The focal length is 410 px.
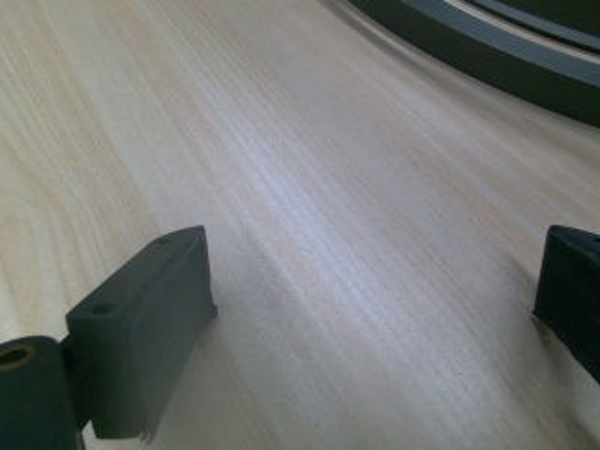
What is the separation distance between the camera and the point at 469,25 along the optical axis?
13.6 cm

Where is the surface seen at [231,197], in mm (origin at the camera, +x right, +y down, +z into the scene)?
(-19, -8, 118)

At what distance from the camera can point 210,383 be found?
0.095 meters

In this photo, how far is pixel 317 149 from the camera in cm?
12.4

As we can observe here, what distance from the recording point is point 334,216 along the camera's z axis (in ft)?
0.367

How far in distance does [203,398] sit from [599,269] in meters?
0.084

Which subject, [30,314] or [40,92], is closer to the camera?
[30,314]

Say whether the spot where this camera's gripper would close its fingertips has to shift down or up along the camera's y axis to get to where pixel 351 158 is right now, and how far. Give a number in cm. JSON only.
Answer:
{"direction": "up", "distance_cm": 2.8}

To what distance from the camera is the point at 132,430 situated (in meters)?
0.065

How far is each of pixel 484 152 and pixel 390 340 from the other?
0.064 meters

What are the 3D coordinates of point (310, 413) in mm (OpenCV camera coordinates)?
(2, 41, 89)

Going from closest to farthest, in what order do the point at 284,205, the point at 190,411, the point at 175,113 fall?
the point at 190,411 → the point at 284,205 → the point at 175,113

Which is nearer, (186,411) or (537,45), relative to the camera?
(186,411)

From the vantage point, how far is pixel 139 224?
0.117 m

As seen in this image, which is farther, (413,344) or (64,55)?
(64,55)

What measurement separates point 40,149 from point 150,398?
10.2 centimetres

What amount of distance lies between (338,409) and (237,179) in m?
0.068

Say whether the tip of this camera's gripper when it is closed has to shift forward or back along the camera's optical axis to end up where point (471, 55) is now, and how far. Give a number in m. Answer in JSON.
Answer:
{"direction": "forward", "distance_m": 0.018}

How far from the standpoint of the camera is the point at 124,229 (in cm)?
11.6

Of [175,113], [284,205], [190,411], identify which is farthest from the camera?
[175,113]

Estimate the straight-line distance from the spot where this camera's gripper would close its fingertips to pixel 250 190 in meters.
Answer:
0.039

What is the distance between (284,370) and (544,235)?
76 mm

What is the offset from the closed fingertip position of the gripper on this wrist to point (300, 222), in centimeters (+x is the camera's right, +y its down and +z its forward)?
(-1.9, -0.9, 0.1)

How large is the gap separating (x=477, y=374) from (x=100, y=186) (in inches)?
4.49

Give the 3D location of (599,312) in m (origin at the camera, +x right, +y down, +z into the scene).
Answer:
(0.052, 0.015, 0.066)

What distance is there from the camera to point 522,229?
10.5 cm

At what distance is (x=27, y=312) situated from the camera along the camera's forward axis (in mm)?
108
